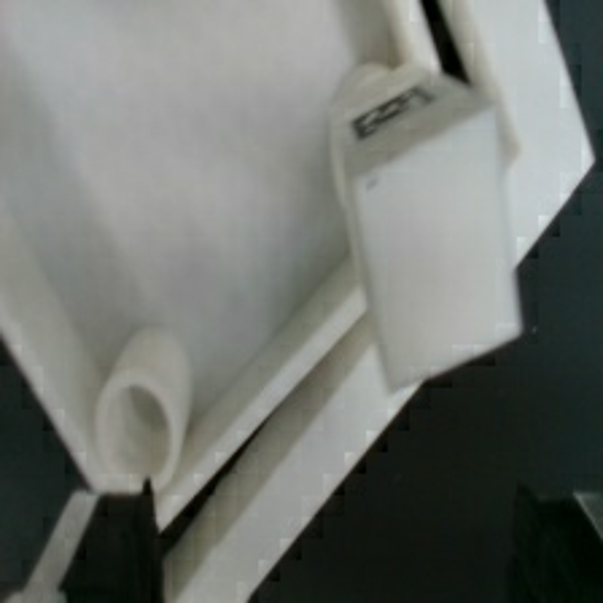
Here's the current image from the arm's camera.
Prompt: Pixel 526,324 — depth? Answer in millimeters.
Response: 196 millimeters

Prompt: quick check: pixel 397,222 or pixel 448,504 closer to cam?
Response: pixel 397,222

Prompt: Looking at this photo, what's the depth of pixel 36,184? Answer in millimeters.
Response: 174 millimeters

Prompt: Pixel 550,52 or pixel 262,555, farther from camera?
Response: pixel 262,555

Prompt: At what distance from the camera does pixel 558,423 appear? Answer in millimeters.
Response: 207 millimeters

